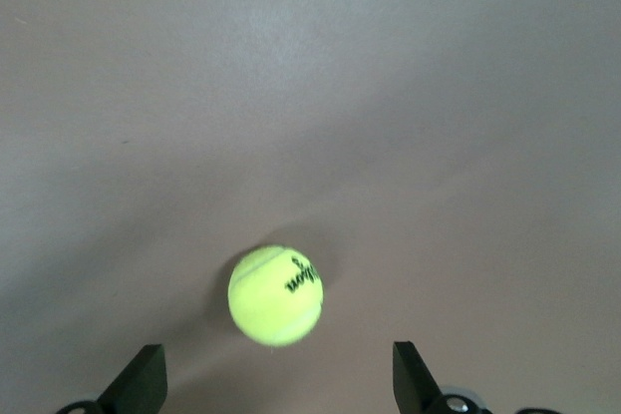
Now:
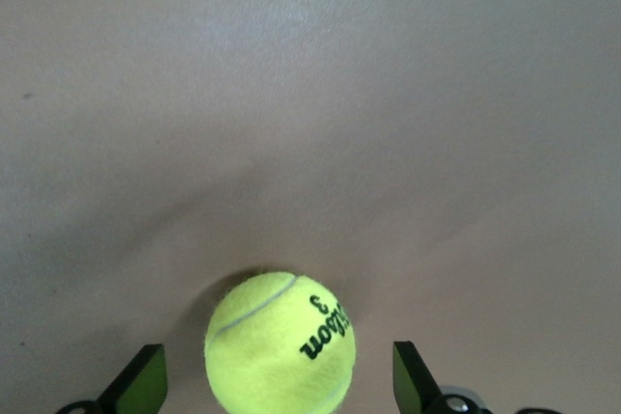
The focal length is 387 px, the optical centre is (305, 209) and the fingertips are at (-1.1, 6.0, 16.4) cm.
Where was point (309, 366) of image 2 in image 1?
[290, 297]
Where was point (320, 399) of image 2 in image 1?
[299, 316]
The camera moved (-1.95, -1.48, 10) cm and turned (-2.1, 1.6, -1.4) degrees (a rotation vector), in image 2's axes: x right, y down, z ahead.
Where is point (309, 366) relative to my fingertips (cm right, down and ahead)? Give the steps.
Same point in image 1: (290, 297)
Lens distortion: small
Without the rotation = (290, 297) rotated by (2.1, -1.6, 1.4) degrees = (277, 282)
Parallax in y = 282 − 366 = -84 px
Pixels from centre = 282 − 209 = 73 px
Depth = (focal length × move down − pixels from centre × move ahead) / parallax = (387 × (-1.48) − 73 × 10) / (-84) = (-572.76 − 730) / (-84) = -1302.76 / (-84) = 15.5 cm
Right of the camera = (x − centre x) × depth / focal length = (309 − 305) × 15.5 / 387 = 0.2 cm
Down from the camera = (y − centre y) × depth / focal length = (366 − 209) × 15.5 / 387 = 6.3 cm
Offset = (right, down, depth) − fingertips = (0.2, 6.3, 15.5) − (-1.1, 6.0, 16.4) = (1.3, 0.3, -0.9) cm
Is that point where the fingertips would close? yes
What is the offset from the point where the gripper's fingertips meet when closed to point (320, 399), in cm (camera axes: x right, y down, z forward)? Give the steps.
Same point in image 1: (299, 316)
Lens distortion: small
Without the rotation = (299, 316) rotated by (2.1, -1.6, 1.4) degrees = (286, 301)
Parallax in y = 301 − 399 = -98 px
Pixels from centre = 301 − 209 = 92 px
Depth = (focal length × move down − pixels from centre × move ahead) / parallax = (387 × (-1.48) − 92 × 10) / (-98) = (-572.76 − 920) / (-98) = -1492.76 / (-98) = 15.2 cm
Right of the camera = (x − centre x) × depth / focal length = (320 − 305) × 15.2 / 387 = 0.6 cm
Down from the camera = (y − centre y) × depth / focal length = (399 − 209) × 15.2 / 387 = 7.5 cm
Offset = (right, down, depth) − fingertips = (0.6, 7.5, 15.2) − (-1.1, 6.0, 16.4) = (1.7, 1.5, -1.2) cm
Is that point where the fingertips would close? maybe
